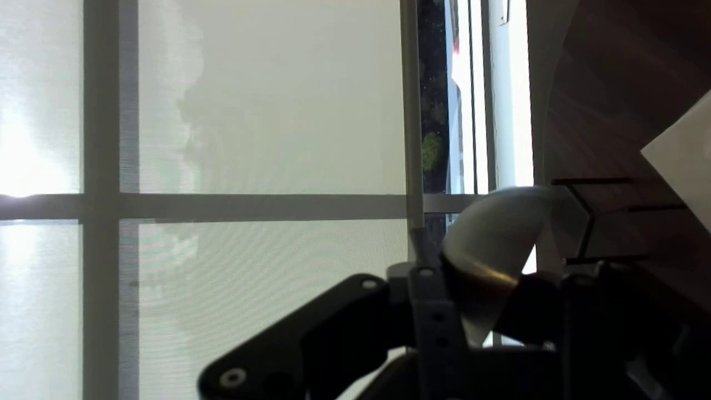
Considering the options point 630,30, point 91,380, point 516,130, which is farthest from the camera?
point 516,130

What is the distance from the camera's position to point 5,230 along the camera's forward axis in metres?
0.71

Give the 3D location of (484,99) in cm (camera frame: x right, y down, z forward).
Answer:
(33.5, -27.3, 107.9)

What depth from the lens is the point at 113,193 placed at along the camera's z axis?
76.5 cm

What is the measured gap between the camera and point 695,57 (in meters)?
0.44

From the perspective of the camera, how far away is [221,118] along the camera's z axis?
2.707 feet

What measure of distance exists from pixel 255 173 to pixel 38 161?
1.243 feet

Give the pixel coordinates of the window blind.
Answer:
[273,100]

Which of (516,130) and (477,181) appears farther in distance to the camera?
(477,181)

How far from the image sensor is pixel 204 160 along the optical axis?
0.81 m

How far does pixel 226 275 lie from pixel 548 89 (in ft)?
2.23

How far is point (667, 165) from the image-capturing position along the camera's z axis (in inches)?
17.80

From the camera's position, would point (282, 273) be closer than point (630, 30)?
No

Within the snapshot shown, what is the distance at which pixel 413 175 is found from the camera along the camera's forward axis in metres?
0.93

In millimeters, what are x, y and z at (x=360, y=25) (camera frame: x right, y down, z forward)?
(7, -401, 923)

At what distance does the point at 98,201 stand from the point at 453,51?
98.1cm

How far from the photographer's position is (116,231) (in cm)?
76.2

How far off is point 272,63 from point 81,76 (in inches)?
14.00
